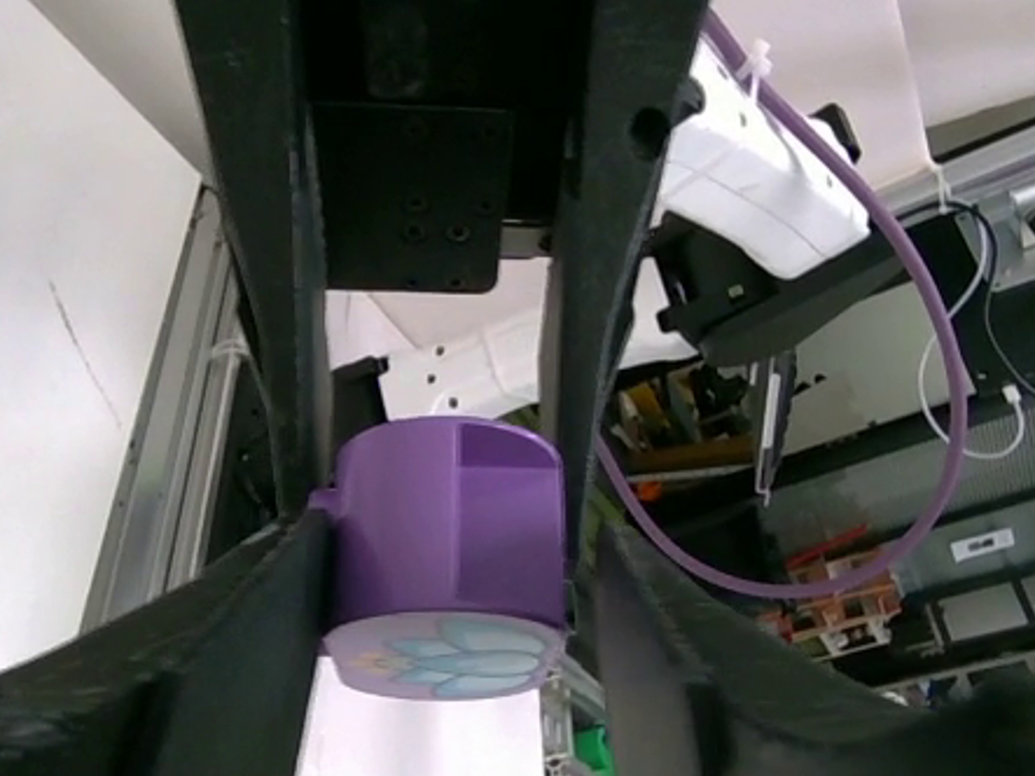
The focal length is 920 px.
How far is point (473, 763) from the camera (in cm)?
83.2
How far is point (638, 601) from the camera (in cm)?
10.4
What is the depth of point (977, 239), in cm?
82.7
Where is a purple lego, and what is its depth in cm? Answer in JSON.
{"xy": [449, 594], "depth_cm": 13.3}
